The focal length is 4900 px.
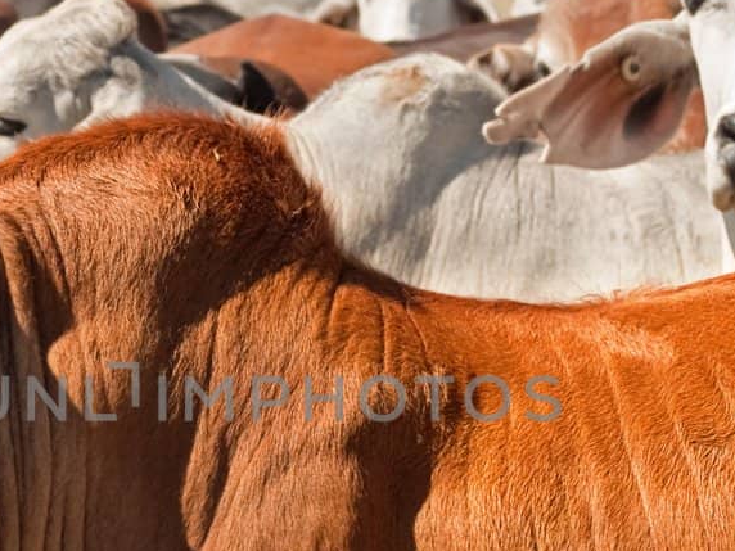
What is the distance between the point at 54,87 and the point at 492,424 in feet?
26.2

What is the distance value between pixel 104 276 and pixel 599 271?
269 inches

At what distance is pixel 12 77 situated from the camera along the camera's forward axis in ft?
46.4

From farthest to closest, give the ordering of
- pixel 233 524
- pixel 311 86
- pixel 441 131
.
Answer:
pixel 311 86 > pixel 441 131 > pixel 233 524

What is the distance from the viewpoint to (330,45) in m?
22.4

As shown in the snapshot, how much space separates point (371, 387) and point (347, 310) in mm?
197

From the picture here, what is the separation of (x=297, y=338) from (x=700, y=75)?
18.5 feet

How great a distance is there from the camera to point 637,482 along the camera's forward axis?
6258 mm

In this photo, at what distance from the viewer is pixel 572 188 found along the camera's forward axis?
13.3m

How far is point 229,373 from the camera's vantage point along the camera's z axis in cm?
618

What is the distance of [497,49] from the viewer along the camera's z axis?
1956 centimetres

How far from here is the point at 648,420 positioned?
20.8 ft

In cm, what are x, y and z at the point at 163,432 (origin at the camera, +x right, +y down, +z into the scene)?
(-26, 20, 615)

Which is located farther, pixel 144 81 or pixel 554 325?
pixel 144 81

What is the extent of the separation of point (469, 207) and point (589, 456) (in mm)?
6932

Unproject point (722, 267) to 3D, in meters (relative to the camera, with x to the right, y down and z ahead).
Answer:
(0.90, -0.02, 12.39)

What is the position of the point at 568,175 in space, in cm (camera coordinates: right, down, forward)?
(55, -27, 1339)

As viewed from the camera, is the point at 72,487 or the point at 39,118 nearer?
the point at 72,487

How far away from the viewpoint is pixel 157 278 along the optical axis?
6.22 metres

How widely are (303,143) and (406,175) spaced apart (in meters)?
0.58

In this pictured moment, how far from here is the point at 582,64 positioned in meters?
12.2

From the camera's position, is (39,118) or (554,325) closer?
(554,325)

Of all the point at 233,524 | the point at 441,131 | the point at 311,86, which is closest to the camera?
the point at 233,524
